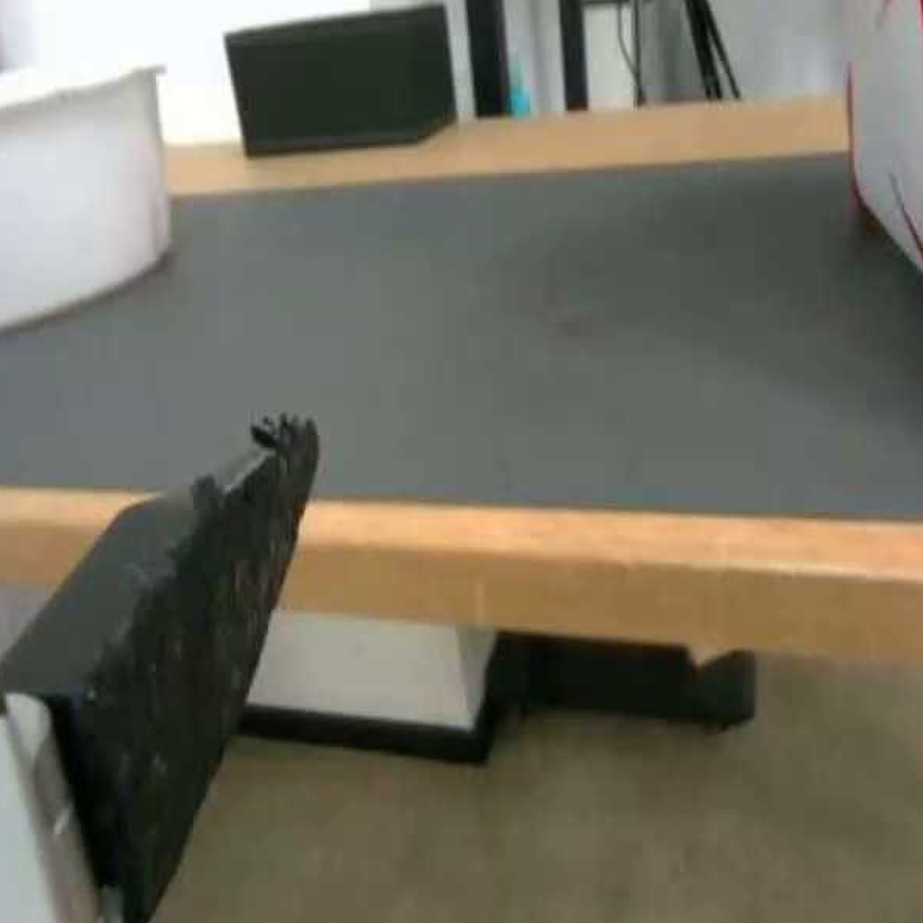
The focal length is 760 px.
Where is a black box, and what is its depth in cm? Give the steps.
Position in the image: (357, 78)
Endpoints: (236, 96), (451, 69)
Span in the image = √((451 - 236)² + (96 - 69)²) = 217 px
True span ≈ 22.5 cm
Depth = focal length · true span / span in the image = 760 · 22.5 / 217 = 78.8 cm
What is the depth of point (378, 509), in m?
0.255
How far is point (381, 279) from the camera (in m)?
0.445
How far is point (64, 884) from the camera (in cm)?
6.5
